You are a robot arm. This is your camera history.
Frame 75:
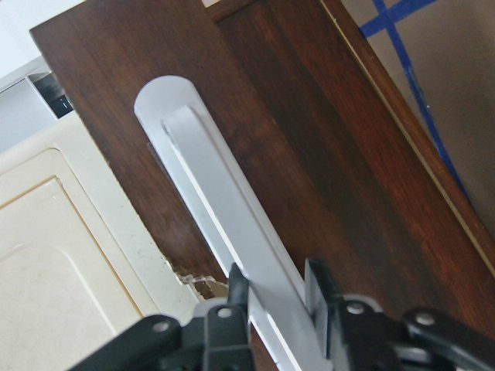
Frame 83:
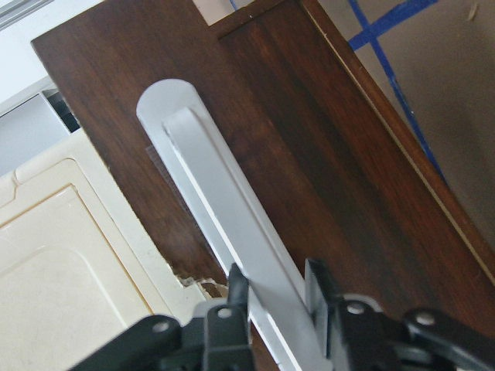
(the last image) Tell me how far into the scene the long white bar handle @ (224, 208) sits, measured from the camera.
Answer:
About 13.1 cm.
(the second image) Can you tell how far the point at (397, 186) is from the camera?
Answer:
About 28.6 cm.
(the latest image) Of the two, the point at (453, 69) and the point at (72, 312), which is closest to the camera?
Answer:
The point at (453, 69).
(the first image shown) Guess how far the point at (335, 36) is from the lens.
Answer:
About 26.9 cm.
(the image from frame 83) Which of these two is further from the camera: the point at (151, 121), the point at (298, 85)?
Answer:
The point at (298, 85).
